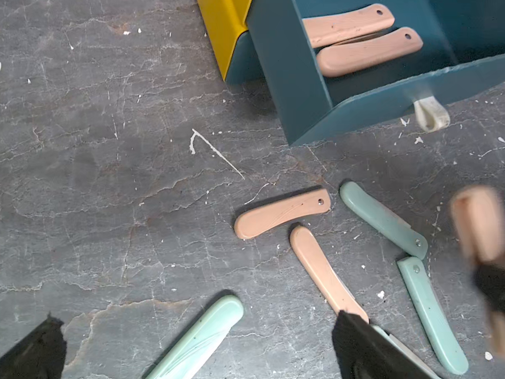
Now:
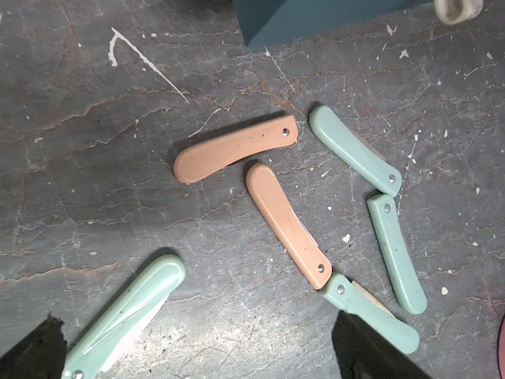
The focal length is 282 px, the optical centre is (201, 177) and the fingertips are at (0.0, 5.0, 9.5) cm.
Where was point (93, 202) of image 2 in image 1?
[176, 250]
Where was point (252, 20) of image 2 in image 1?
[292, 132]
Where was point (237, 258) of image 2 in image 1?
[284, 303]
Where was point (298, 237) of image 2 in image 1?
[336, 289]
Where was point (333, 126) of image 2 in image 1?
[360, 197]
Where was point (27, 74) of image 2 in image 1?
[137, 160]
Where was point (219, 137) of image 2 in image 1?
[268, 205]
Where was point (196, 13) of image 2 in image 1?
[249, 116]
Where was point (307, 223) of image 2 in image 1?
[344, 278]
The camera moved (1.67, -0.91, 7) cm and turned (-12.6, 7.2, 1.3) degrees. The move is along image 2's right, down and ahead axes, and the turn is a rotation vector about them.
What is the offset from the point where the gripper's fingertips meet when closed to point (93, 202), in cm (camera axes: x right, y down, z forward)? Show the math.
In image 1: (176, 250)
Lens distortion: small
Corrected for the turn = (176, 250) rotated by (12.6, -7.2, -1.3) degrees = (142, 188)
Shift in x = 142 − 93 = 49 px
Pixels from centre = 142 − 201 = -59 px
Depth = (focal length × move right − pixels from centre × move ahead) ÷ shift = (282 × 1.67 − (-59) × 7) ÷ 49 = (470.94 − (-413)) ÷ 49 = 883.94 ÷ 49 = 18.0 cm
Right of the camera = (x − centre x) × depth ÷ focal length = (93 − 201) × 18.0 ÷ 282 = -6.9 cm
Down from the camera = (y − centre y) × depth ÷ focal length = (202 − 177) × 18.0 ÷ 282 = 1.6 cm
Offset = (right, down, depth) − fingertips = (-6.9, 1.6, 18.0) − (0.0, 5.0, 9.5) = (-6.9, -3.4, 8.5) cm
Between the fingers? no
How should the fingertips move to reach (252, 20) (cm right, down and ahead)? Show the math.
In image 1: (292, 132)
Lens distortion: small, but non-square pixels can throw off triangulation
Depth ≈ 11.7 cm
Right of the camera ≈ 2.1 cm
Down from the camera ≈ -6.1 cm
Offset = (right, down, depth) − fingertips = (2.1, -6.1, 11.7) − (0.0, 5.0, 9.5) = (2.1, -11.1, 2.2) cm
Between the fingers? no
